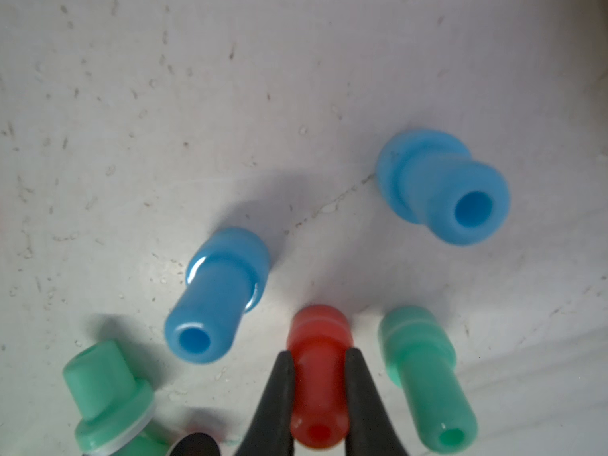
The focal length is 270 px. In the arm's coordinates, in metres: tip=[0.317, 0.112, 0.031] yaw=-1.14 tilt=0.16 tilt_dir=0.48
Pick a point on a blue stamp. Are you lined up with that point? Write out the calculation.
Blue stamp: at (221, 293)
Spot straight below the gripper: (319, 364)
Gap right in the image ≈ -0.028 m
Gap up in the image ≈ 0.035 m
Image right, in the arm's axes = (cos(yaw), sin(yaw)) = (cos(-1.14), sin(-1.14)) = (0.418, -0.909)
Image up, in the arm's axes = (-sin(yaw), cos(yaw)) = (0.909, 0.418)
Move = gap right * image right + gap up * image up = -0.028 * (0.418, -0.909) + 0.035 * (0.909, 0.418) = (0.020, 0.040) m
Target = tip + move = (0.317, 0.112) + (0.020, 0.040) = (0.337, 0.152) m
Distance to move = sqrt(0.020^2 + 0.040^2) = 0.045 m
Lined up (within 0.02 m)? 0.045 >= 0.02, so no
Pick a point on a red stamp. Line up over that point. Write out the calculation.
Red stamp: at (318, 330)
Spot straight below the gripper: (319, 364)
Gap right in the image ≈ 0.000 m
Gap up in the image ≈ 0.010 m
Image right, in the arm's axes = (cos(yaw), sin(yaw)) = (cos(-1.14), sin(-1.14)) = (0.418, -0.909)
Image up, in the arm's axes = (-sin(yaw), cos(yaw)) = (0.909, 0.418)
Move = gap right * image right + gap up * image up = 0.000 * (0.418, -0.909) + 0.010 * (0.909, 0.418) = (0.009, 0.004) m
Target = tip + move = (0.317, 0.112) + (0.009, 0.004) = (0.326, 0.116) m
Distance to move = sqrt(0.009^2 + 0.004^2) = 0.010 m
Lined up to begin with (within 0.02 m)? 0.010 < 0.02, so yes
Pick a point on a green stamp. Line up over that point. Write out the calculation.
Green stamp: at (423, 372)
Spot straight below the gripper: (319, 364)
Gap right in the image ≈ 0.034 m
Gap up in the image ≈ 0.004 m
Image right, in the arm's axes = (cos(yaw), sin(yaw)) = (cos(-1.14), sin(-1.14)) = (0.418, -0.909)
Image up, in the arm's axes = (-sin(yaw), cos(yaw)) = (0.909, 0.418)
Move = gap right * image right + gap up * image up = 0.034 * (0.418, -0.909) + 0.004 * (0.909, 0.418) = (0.018, -0.029) m
Target = tip + move = (0.317, 0.112) + (0.018, -0.029) = (0.335, 0.083) m
Distance to move = sqrt(0.018^2 + (-0.029)^2) = 0.034 m
Lined up to begin with (within 0.02 m)? 0.034 >= 0.02, so no
